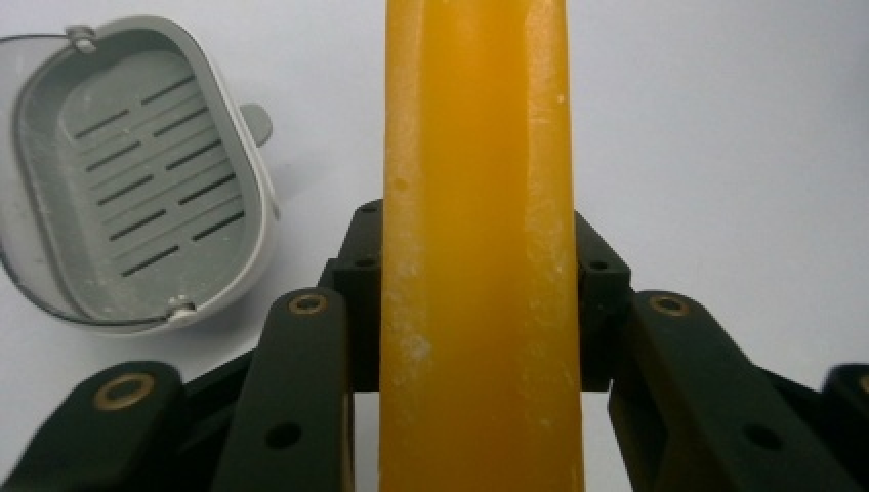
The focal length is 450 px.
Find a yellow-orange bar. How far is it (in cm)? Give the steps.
Position in the image: (480, 419)
Edges: (384, 246), (574, 246)
Size in the image = 574 − 384 = 190 px
Real size ≈ 3.2 cm
Depth = focal length × real size / size in the image = 450 × 3.2 / 190 = 7.6 cm
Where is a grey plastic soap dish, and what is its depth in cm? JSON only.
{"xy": [140, 212], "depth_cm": 17.7}
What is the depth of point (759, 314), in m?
0.24
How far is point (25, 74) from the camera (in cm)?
17.5
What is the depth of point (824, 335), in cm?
24.4
